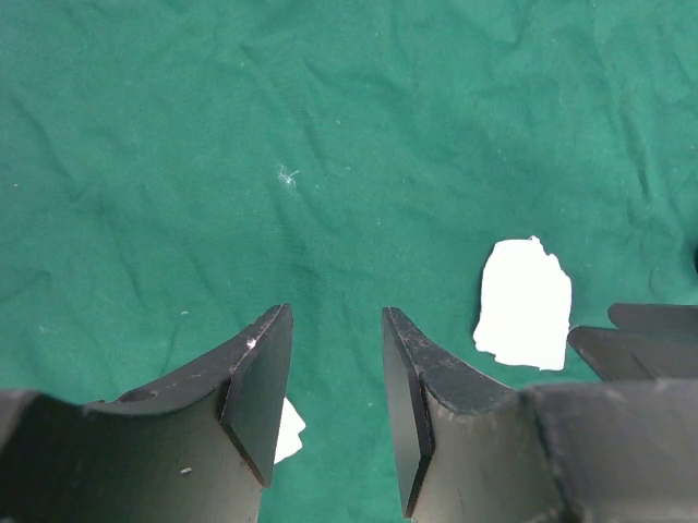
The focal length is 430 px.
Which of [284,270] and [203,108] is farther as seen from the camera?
[284,270]

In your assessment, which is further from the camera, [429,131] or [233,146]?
[429,131]

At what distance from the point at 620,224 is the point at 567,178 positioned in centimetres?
7.1

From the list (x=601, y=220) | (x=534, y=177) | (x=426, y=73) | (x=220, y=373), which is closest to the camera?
(x=220, y=373)

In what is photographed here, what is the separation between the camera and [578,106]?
0.316 m

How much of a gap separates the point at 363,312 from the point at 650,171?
271mm

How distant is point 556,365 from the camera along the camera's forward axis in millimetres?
320

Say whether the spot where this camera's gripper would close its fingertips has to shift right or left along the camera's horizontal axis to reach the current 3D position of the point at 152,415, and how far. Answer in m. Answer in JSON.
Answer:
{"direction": "left", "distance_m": 0.020}

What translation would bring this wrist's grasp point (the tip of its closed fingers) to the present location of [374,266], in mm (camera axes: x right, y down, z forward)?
(21, -17, 136)

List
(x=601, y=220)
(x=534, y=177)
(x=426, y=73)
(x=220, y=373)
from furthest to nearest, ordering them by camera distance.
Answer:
(x=601, y=220)
(x=534, y=177)
(x=426, y=73)
(x=220, y=373)

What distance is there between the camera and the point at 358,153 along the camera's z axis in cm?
26.8

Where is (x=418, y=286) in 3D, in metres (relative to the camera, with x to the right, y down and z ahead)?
(0.046, 0.013, 0.300)

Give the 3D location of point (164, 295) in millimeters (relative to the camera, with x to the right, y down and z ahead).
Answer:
(-109, 16, 246)

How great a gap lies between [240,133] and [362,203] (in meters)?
0.085

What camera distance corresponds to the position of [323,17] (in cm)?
24.6

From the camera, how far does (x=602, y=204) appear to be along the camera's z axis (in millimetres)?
341

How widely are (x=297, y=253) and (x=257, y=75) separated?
105mm

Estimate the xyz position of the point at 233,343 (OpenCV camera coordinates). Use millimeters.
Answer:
(-29, 19, 106)

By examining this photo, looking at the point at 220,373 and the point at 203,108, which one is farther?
the point at 203,108

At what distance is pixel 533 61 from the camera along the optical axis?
297 mm

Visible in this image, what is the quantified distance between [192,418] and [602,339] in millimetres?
239

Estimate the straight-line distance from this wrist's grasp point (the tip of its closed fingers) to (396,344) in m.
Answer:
0.047

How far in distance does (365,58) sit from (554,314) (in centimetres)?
22.4

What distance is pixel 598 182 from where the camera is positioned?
0.335m

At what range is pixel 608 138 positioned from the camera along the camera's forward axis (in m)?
0.331

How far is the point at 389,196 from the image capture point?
28.0 centimetres

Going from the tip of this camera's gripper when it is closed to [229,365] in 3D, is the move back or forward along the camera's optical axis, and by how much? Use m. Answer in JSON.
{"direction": "back", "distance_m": 0.058}
